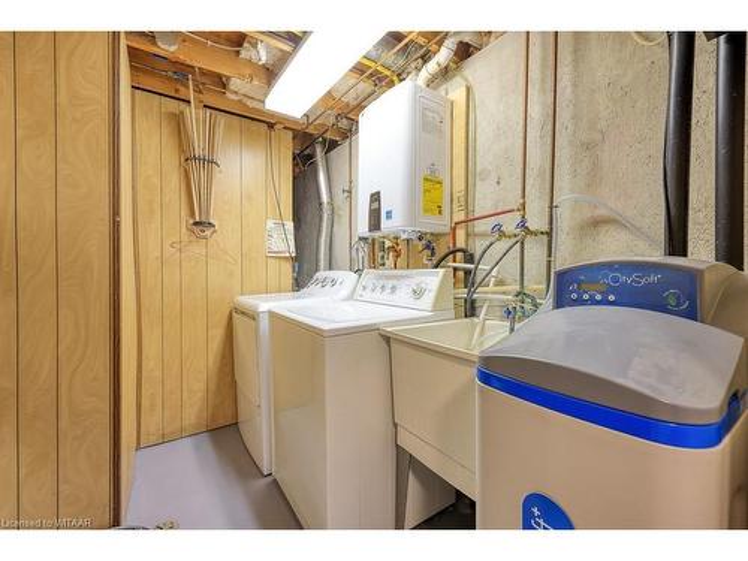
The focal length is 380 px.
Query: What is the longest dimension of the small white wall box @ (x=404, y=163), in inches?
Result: 27.6
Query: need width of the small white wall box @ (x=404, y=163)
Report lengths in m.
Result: 0.413
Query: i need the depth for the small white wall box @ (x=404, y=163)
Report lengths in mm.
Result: 1697
